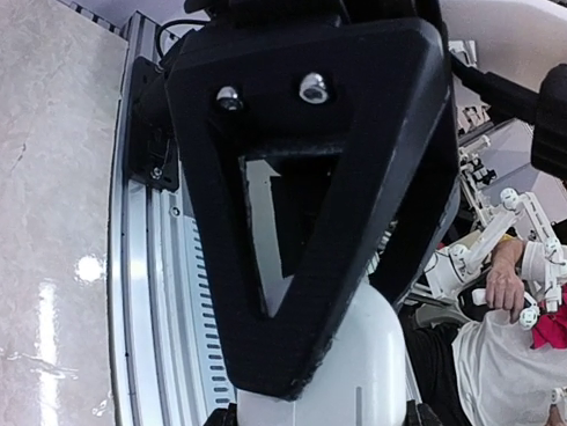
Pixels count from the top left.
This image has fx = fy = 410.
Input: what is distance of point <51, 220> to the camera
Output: Roughly 31.2 cm.
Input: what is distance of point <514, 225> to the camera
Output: Roughly 90.0 cm.
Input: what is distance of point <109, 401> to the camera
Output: Roughly 27.5 cm.
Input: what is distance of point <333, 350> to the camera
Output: Roughly 8.3 cm.
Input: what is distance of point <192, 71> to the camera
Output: Roughly 9.2 cm.
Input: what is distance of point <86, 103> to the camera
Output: Roughly 40.3 cm.
